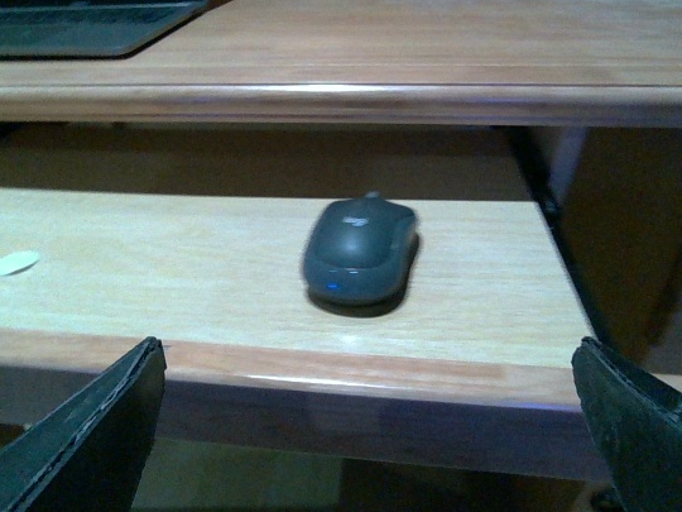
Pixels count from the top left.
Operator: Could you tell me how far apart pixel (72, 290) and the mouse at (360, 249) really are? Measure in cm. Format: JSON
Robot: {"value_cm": 17.3}
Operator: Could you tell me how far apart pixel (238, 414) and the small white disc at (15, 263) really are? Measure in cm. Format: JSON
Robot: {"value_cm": 19.8}
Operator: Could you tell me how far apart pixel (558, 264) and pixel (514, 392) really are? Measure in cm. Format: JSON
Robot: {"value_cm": 12.1}
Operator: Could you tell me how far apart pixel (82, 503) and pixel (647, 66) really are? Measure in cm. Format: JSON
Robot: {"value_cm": 39.7}
